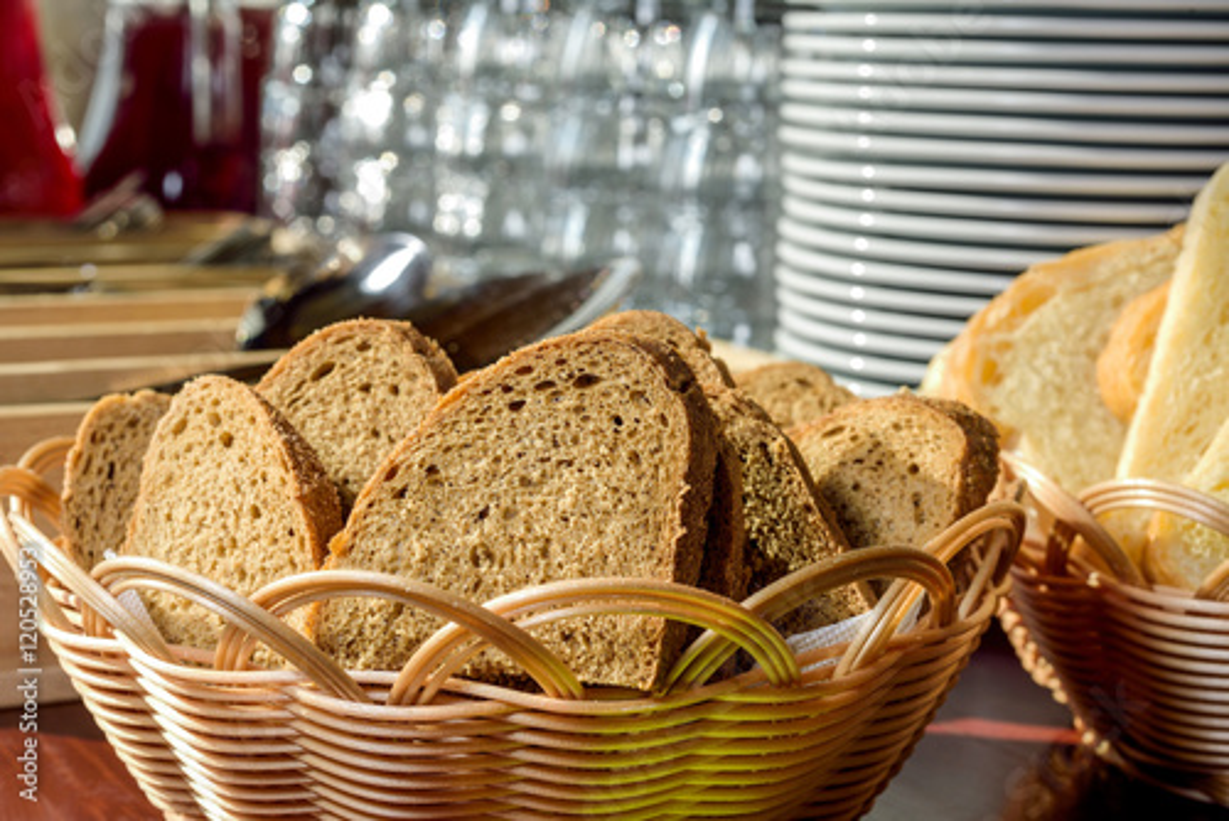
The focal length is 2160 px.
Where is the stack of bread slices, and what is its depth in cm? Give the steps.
Location: (514, 483)
Endpoints: (65, 490), (994, 475)
Apparent size = √((994 - 65)² + (490 - 475)²) = 929 px
Physical size ≈ 22.9 cm
Depth = focal length × physical size / apparent size = 2160 × 22.9 / 929 = 53.2 cm
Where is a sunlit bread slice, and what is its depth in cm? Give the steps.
Location: (539, 505)
Endpoints: (318, 632), (706, 406)
Apparent size = √((706 - 318)² + (632 - 406)²) = 449 px
Physical size ≈ 10.5 cm
Depth = focal length × physical size / apparent size = 2160 × 10.5 / 449 = 50.5 cm
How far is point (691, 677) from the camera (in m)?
0.48
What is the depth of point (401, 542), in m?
0.51
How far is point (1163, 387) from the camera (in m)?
0.63
